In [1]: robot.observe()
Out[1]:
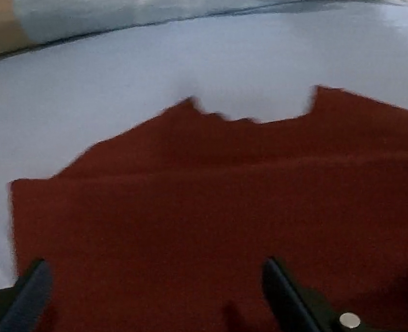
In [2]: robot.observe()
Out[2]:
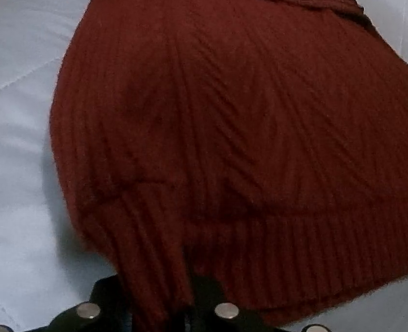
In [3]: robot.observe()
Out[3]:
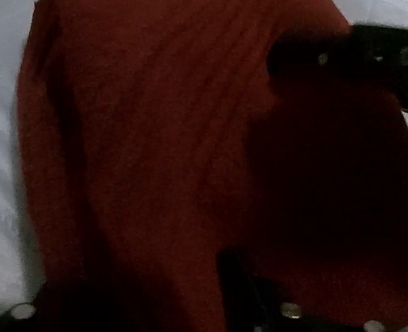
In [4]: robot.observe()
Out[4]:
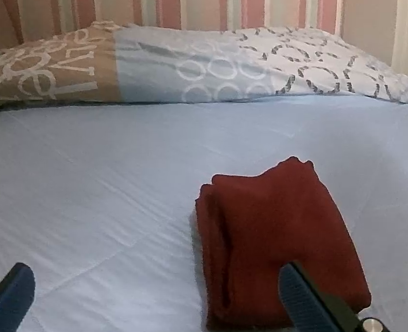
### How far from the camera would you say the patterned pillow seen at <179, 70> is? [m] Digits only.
0.906

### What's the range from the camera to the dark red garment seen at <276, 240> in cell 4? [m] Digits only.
0.367

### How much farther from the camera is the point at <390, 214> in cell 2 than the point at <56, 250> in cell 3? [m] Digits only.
0.071

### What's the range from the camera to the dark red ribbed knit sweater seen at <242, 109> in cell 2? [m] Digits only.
0.186

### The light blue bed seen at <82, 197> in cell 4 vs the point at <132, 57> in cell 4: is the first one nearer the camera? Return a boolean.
True

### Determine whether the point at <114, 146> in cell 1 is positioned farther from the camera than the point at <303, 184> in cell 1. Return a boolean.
True

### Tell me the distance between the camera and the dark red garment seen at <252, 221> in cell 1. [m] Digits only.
0.195

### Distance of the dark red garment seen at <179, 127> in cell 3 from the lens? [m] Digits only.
0.109

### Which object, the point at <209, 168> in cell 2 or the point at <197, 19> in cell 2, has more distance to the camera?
point at <197, 19> in cell 2

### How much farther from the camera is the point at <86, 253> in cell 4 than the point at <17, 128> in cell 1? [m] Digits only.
0.120

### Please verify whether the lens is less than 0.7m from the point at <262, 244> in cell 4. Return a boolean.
True

